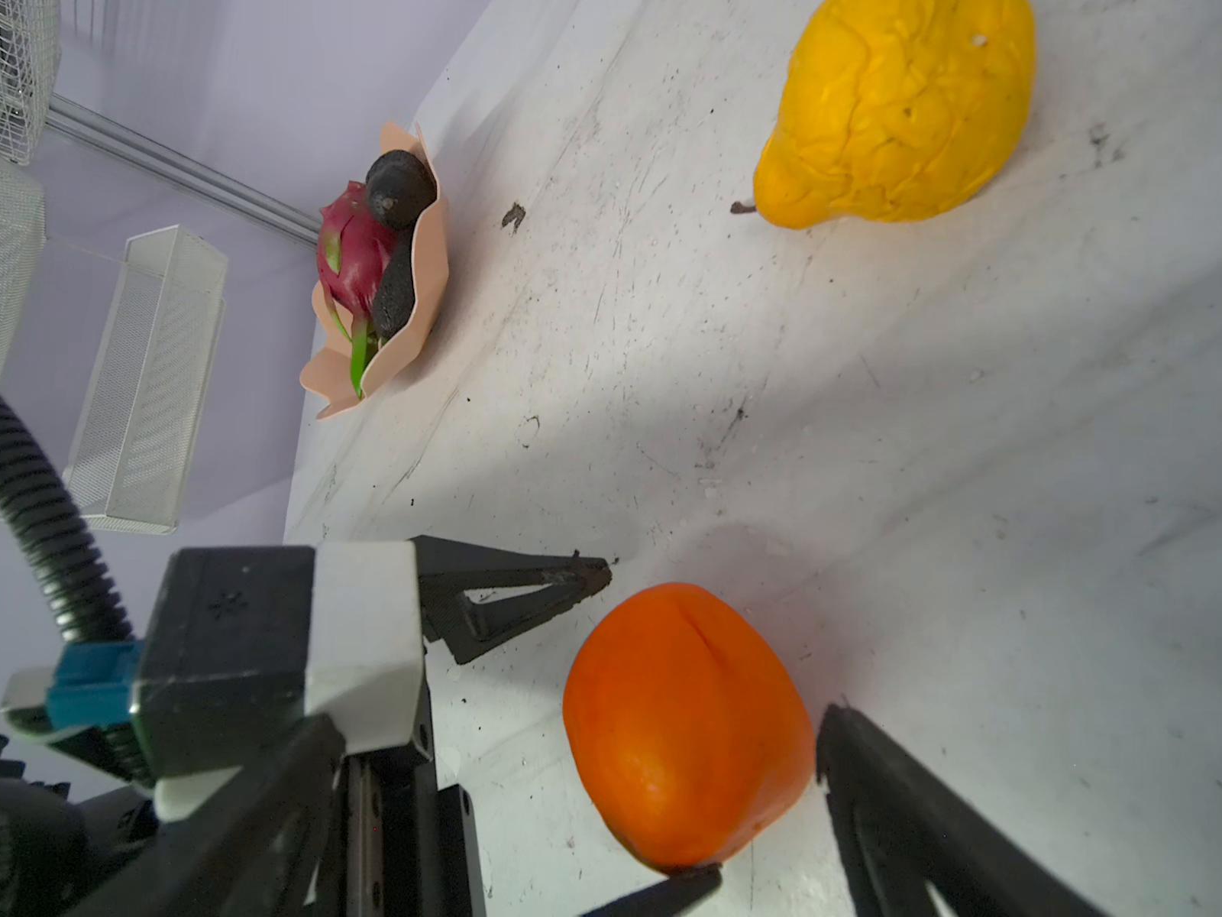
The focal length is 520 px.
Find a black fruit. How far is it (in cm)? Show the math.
Location: (400, 183)
Endpoints: (373, 214), (423, 164)
Size in pixels = sqrt((423 - 373)**2 + (214 - 164)**2) = 71 px
Physical size ~ 5.6 cm
Depth = focal length * physical size / size in pixels = 520 * 5.6 / 71 = 41.0 cm
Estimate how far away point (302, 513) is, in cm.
66.6
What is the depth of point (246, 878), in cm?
7.8
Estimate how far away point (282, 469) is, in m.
0.764
